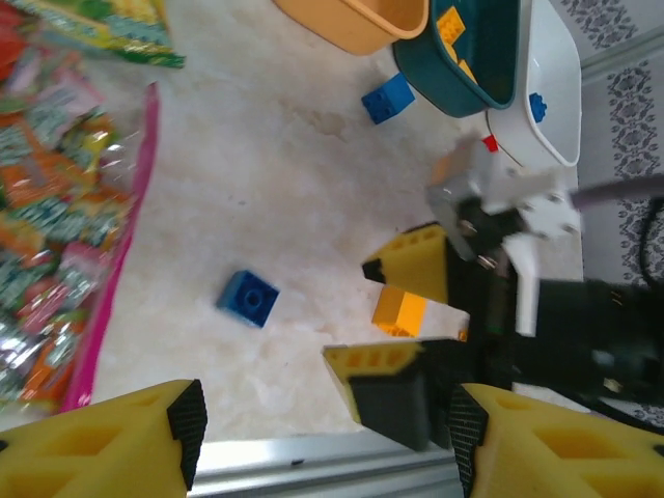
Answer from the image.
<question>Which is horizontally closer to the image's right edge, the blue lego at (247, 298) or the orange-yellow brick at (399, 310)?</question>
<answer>The orange-yellow brick.</answer>
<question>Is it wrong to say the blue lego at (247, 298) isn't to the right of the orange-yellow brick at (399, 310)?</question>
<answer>No.</answer>
